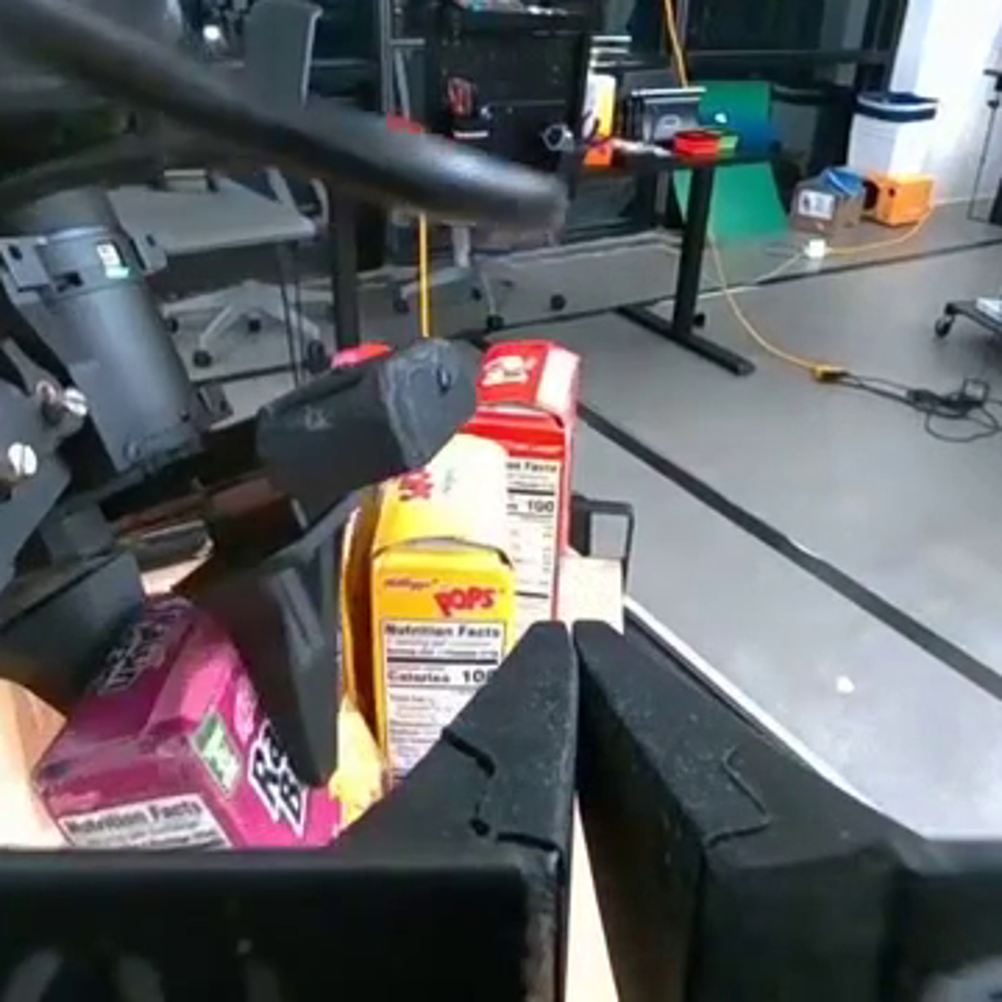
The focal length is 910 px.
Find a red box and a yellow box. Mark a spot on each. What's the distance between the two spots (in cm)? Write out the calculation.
Red box: at (521, 418), depth ≈ 33.6 cm
Yellow box: at (441, 571), depth ≈ 25.8 cm
Offset across the image ≈ 5.6 cm
Depth offset = 33.6 − 25.8 = 7.8 cm
Total distance = √(offset across the image² + depth offset²) = √(5.6² + 7.8²) = 9.6 cm
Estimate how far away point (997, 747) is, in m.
1.715
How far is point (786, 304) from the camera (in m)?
3.843
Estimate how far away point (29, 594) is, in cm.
21.4
